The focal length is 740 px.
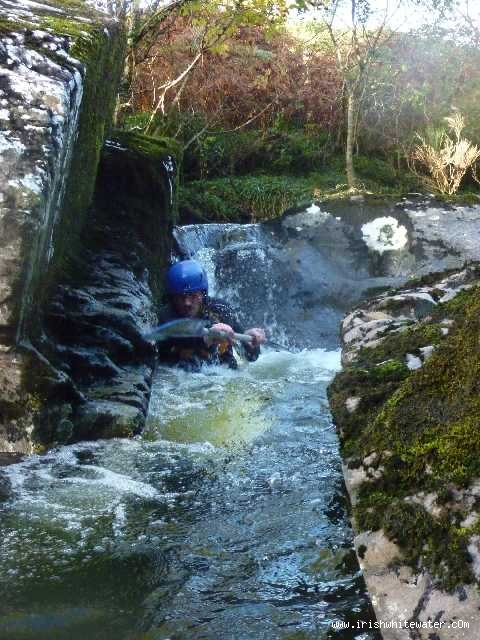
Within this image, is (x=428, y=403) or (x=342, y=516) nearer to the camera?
(x=428, y=403)

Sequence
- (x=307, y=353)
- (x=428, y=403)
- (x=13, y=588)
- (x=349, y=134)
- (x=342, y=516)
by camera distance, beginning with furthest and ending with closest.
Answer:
1. (x=349, y=134)
2. (x=307, y=353)
3. (x=342, y=516)
4. (x=13, y=588)
5. (x=428, y=403)

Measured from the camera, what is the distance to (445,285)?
12.0 ft

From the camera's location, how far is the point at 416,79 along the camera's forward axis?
16031 mm

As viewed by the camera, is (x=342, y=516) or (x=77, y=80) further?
(x=77, y=80)

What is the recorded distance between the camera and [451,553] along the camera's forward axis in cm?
170

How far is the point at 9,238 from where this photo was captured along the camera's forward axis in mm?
3930

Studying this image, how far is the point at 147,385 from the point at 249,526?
80.5 inches

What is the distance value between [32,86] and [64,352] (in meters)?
1.61

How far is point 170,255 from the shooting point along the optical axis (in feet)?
23.9

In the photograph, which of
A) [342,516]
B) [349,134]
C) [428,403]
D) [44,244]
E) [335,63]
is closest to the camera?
[428,403]

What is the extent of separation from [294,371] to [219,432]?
2.09 metres

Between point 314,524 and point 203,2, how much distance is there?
8784 millimetres

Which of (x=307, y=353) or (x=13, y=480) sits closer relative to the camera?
(x=13, y=480)

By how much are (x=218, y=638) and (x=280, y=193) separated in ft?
37.3

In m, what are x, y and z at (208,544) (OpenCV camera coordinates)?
(-0.13, 0.89, 2.96)

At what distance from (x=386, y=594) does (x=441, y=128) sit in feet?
47.3

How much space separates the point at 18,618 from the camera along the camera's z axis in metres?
2.41

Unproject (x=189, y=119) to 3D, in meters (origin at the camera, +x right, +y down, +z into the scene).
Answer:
(-0.95, -3.77, 13.96)

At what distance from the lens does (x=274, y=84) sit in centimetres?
1576

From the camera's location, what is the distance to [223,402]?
5297 mm

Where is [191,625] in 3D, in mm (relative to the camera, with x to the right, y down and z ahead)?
(-153, 964, 2342)

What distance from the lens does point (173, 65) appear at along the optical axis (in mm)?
14094
